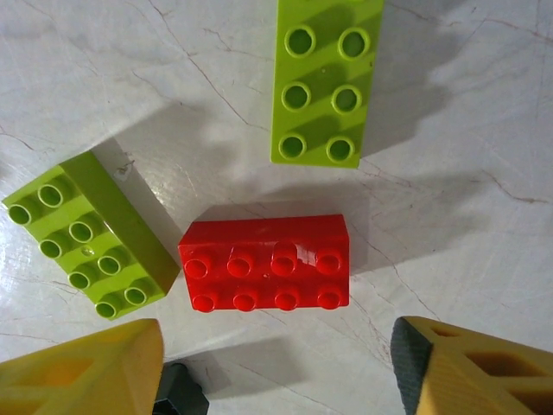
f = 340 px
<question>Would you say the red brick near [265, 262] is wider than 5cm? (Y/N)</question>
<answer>N.</answer>
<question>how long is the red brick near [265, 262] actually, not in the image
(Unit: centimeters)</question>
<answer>Approximately 6.1cm.</answer>
